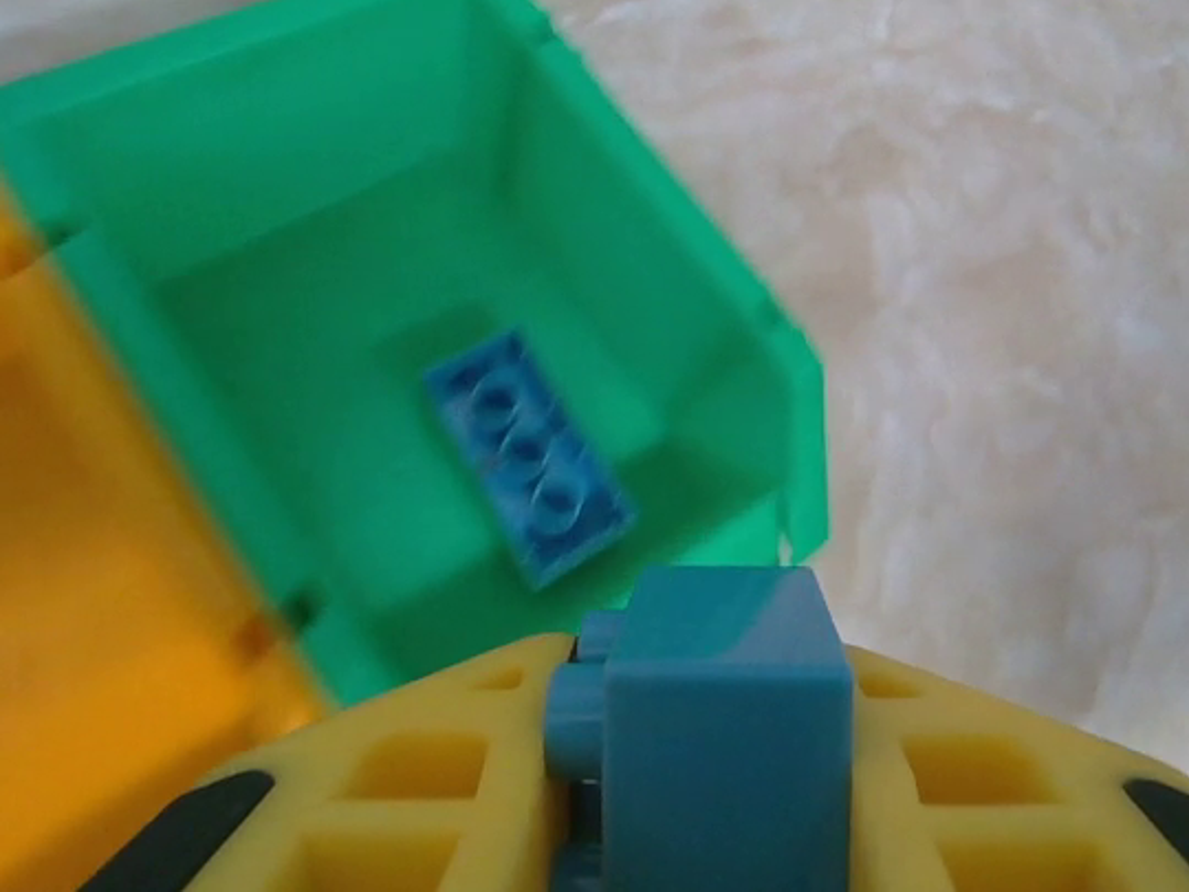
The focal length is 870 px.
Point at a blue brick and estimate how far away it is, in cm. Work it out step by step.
Pixel: (727, 716)
Edges: (547, 730), (851, 730)
Apparent size = 851 - 547 = 304 px
Real size ≈ 2.4 cm
Distance from the camera = focal length * real size / apparent size = 870 * 2.4 / 304 = 6.9 cm
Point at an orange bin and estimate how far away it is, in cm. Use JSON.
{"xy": [75, 562], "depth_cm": 21.6}
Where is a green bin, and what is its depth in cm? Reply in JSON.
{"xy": [243, 164], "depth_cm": 22.5}
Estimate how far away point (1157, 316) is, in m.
0.34
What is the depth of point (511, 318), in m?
0.27
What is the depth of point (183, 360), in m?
0.17
